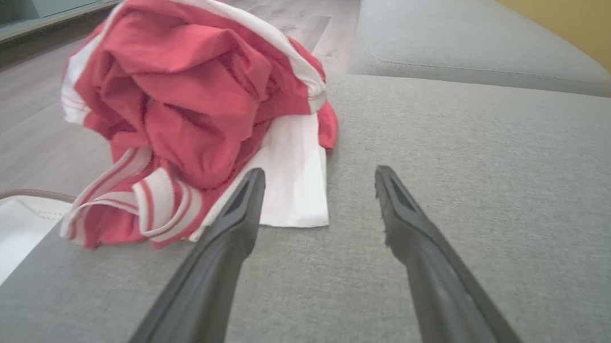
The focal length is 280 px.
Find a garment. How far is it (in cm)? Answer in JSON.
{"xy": [186, 74], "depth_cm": 17.1}
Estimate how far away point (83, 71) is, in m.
0.179
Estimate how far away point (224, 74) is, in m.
0.186
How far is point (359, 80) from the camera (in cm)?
40.4
